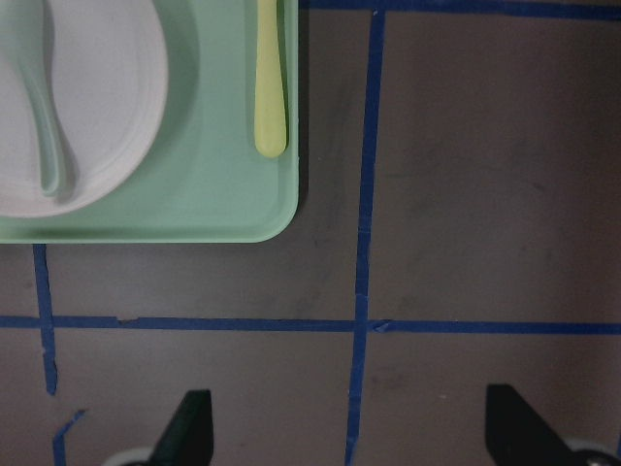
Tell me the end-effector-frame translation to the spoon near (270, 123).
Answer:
43 millimetres to the left, then 118 millimetres up, then 163 millimetres forward
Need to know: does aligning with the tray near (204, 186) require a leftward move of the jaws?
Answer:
Yes
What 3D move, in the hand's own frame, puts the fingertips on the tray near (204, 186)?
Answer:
92 millimetres to the left, then 75 millimetres up, then 174 millimetres forward
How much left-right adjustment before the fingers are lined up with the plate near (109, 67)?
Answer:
151 millimetres to the left
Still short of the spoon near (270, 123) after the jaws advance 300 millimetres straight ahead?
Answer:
No
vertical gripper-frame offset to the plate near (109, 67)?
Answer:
155 millimetres up
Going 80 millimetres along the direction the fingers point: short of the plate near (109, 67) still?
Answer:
Yes
